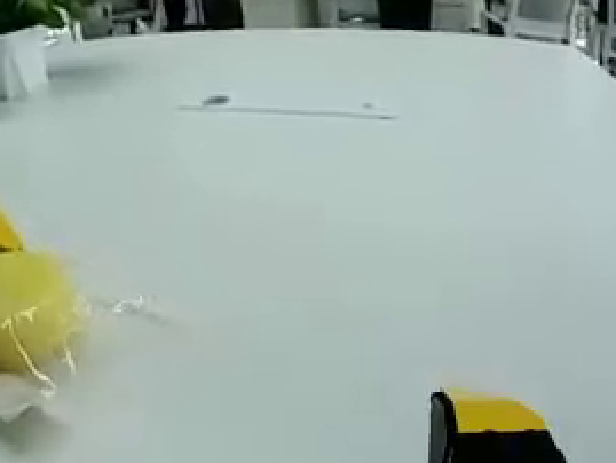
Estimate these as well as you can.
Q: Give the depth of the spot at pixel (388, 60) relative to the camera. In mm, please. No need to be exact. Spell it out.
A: nine hundred eighteen millimetres
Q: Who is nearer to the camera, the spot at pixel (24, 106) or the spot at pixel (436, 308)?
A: the spot at pixel (436, 308)
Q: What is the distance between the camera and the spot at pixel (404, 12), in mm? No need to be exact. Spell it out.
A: two thousand five hundred forty-eight millimetres
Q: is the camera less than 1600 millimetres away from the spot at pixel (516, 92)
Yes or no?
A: yes
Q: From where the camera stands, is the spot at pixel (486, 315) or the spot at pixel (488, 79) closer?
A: the spot at pixel (486, 315)
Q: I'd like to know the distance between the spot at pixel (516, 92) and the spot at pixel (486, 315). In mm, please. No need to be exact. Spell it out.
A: five hundred ninety-five millimetres
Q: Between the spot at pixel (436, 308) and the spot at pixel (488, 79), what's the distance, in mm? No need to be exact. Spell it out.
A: six hundred seventy millimetres
